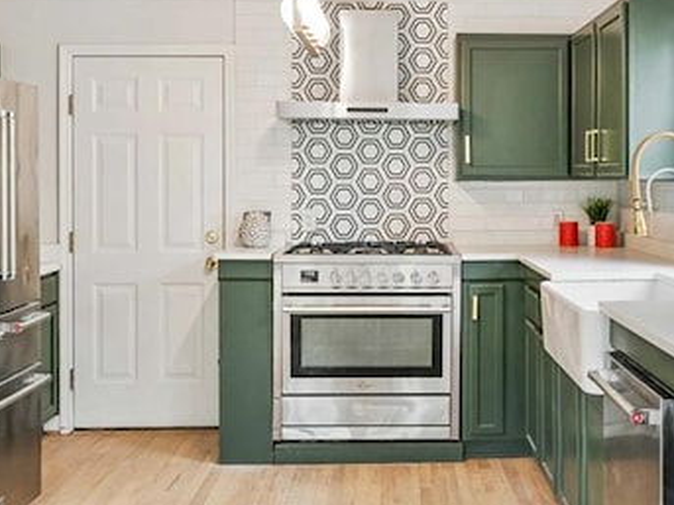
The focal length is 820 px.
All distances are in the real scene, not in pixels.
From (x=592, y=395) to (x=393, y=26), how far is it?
2.43 meters

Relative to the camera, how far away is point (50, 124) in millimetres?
4670

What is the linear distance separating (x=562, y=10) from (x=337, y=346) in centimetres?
223

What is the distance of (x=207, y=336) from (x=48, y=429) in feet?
3.20

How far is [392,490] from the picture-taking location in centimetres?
363

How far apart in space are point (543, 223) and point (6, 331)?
9.07 feet

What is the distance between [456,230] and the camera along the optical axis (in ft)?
15.0

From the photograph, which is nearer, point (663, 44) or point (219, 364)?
point (663, 44)

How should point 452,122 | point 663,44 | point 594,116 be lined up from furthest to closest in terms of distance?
point 452,122 > point 594,116 > point 663,44

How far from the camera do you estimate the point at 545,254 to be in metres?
3.90

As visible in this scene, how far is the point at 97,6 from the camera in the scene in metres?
4.62

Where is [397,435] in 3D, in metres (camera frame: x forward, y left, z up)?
(3.96, -0.30, -0.87)

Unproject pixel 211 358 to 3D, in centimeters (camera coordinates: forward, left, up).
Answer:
(467, 68, -58)

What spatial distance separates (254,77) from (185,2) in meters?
0.56

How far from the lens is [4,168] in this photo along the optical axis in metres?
3.08

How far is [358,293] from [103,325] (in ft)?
5.27

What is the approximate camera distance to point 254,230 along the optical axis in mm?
4428

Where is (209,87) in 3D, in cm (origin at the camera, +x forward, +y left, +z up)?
(459, 70, 92)

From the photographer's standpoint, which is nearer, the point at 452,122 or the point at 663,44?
the point at 663,44

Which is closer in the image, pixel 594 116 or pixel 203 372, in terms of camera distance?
pixel 594 116

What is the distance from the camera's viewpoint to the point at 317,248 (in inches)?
168

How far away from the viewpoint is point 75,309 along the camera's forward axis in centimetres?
473

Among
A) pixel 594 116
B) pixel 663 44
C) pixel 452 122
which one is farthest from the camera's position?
pixel 452 122
